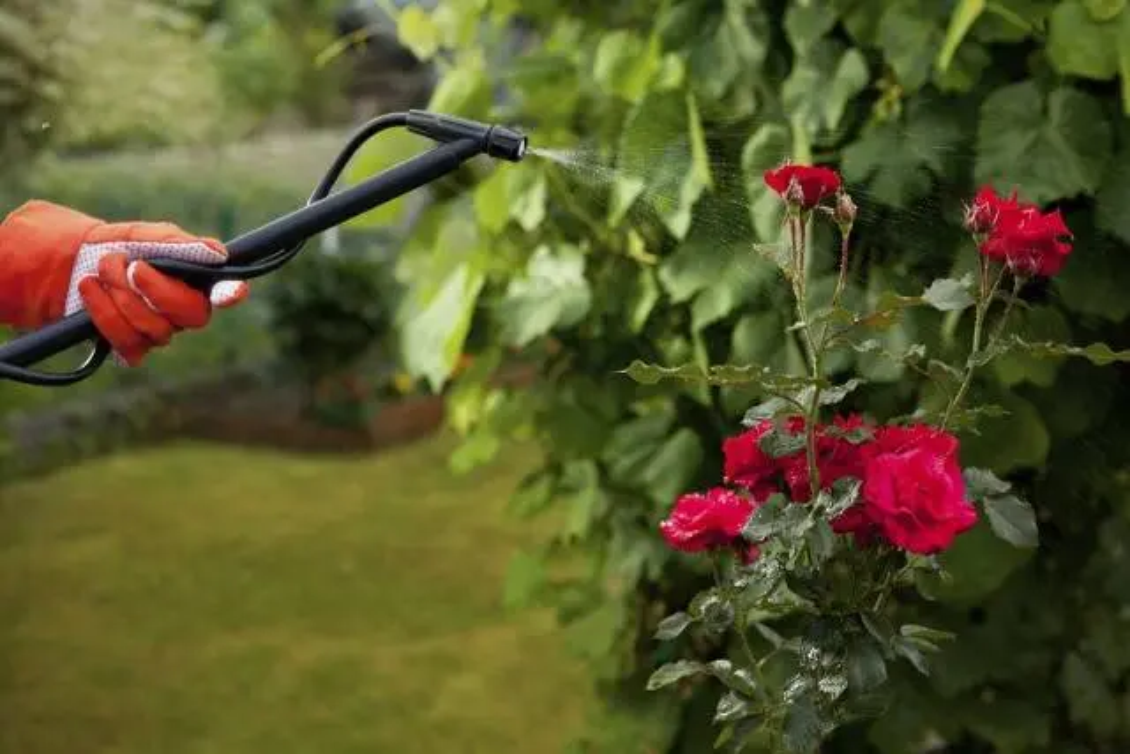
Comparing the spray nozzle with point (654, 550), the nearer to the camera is the spray nozzle.
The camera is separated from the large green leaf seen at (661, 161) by 2.50 m.
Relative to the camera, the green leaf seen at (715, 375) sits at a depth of 1.77 m.
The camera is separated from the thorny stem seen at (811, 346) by 1.80 m.
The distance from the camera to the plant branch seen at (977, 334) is 1.81 m.
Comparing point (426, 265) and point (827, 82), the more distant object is point (426, 265).
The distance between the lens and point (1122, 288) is 2.35 m.
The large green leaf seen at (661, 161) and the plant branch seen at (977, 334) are 0.74 m apart.
